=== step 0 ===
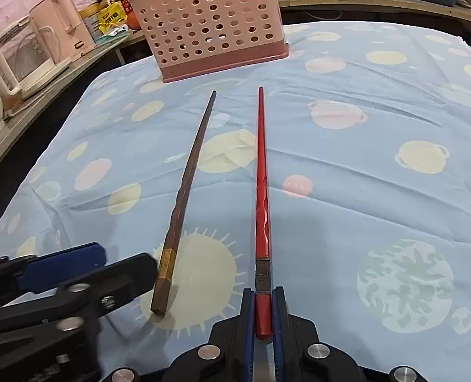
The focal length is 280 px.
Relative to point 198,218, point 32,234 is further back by 2.3 inches.
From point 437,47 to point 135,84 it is 18.7 inches.
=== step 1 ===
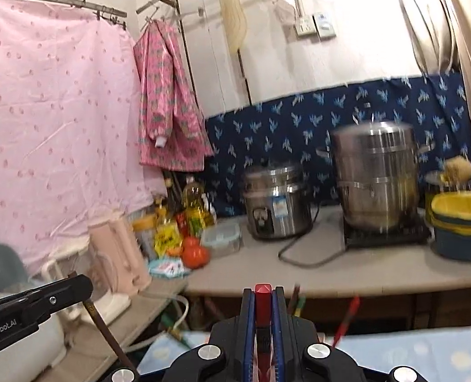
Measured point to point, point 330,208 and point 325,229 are 10.0 inches apart.
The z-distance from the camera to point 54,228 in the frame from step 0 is 9.0 inches.
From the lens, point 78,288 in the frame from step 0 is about 3.3 inches away.
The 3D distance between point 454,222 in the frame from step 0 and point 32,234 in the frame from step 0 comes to 14.1 inches.
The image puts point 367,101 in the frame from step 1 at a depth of 39.1 inches.
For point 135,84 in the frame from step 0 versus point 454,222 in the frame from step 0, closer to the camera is point 454,222 in the frame from step 0.
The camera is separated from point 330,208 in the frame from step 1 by 48.2 inches.
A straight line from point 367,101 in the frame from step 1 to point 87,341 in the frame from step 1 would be 49.0 inches long.
